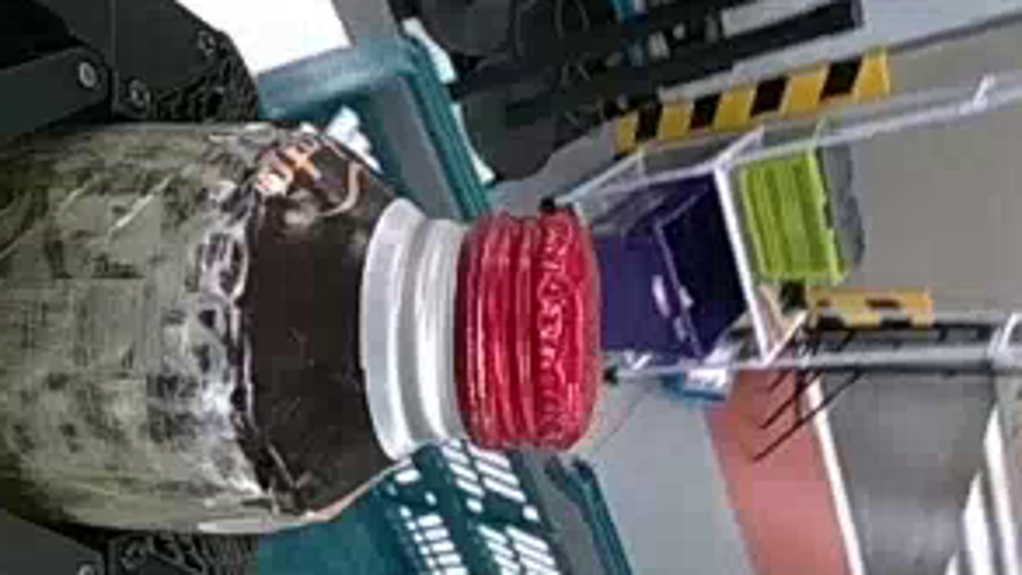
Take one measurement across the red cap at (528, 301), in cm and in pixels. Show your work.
Real size ≈ 4.1 cm
Edge pixels: (528, 217), (528, 447)
Size in pixels = 447 − 217 = 230 px
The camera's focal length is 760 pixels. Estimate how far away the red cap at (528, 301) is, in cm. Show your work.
Distance from the camera = focal length × real size ÷ size in pixels = 760 × 4.1 ÷ 230 = 13.5 cm
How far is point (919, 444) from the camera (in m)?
3.442
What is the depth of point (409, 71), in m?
0.363
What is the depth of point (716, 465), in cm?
305.6
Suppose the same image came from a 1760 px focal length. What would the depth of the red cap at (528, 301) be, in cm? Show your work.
Distance from the camera = focal length × real size ÷ size in pixels = 1760 × 4.1 ÷ 230 = 31.4 cm
